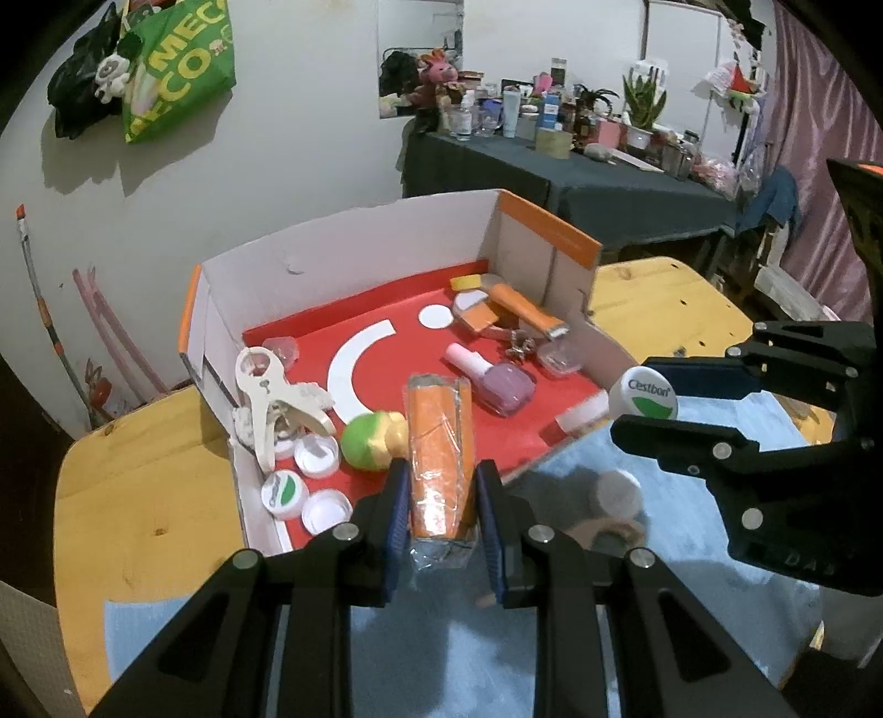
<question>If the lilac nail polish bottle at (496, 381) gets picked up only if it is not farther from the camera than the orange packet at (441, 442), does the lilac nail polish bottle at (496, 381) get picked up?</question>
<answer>no</answer>
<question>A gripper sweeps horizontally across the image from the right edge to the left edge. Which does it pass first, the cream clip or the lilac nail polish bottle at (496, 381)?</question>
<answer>the lilac nail polish bottle</answer>
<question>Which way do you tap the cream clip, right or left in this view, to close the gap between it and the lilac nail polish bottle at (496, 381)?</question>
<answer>right</answer>
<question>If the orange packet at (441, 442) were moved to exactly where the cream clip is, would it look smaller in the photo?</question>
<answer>yes</answer>
